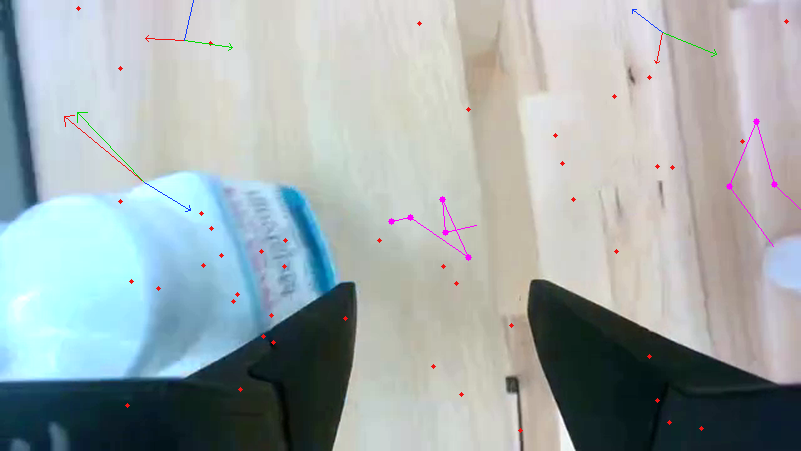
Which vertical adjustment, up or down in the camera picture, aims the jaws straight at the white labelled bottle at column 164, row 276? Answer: up
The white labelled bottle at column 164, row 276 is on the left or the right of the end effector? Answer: left
